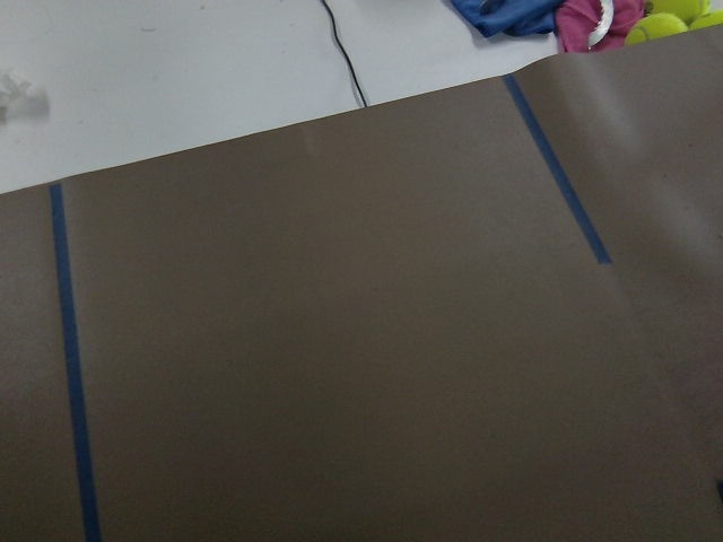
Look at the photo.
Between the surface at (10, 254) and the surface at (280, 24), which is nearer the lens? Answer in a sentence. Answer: The nearer to the camera, of the surface at (280, 24) and the surface at (10, 254), is the surface at (10, 254).
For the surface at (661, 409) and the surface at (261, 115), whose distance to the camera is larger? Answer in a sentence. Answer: Between the surface at (661, 409) and the surface at (261, 115), the one lying at greater depth is the surface at (261, 115).
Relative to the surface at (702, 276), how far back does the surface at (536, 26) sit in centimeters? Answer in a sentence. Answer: Taking the surface at (702, 276) as the reference, the surface at (536, 26) is farther away by 25.7 cm.
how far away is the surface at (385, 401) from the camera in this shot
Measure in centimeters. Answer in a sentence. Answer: From the viewpoint of this photo, the surface at (385, 401) is 36.4 cm away.
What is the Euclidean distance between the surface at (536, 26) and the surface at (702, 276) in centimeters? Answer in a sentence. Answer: Taking depth into account, the surface at (536, 26) and the surface at (702, 276) are 40.6 cm apart.
